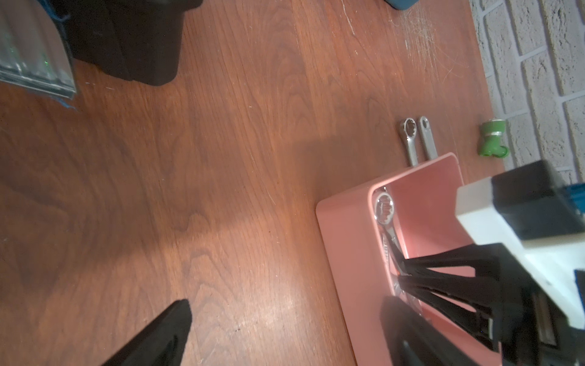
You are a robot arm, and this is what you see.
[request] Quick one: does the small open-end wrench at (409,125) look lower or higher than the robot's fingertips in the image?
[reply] Higher
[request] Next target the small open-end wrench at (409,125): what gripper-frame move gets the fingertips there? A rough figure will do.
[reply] Right by 0.20m, then up by 0.02m, then forward by 0.28m
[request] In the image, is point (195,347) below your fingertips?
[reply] Yes
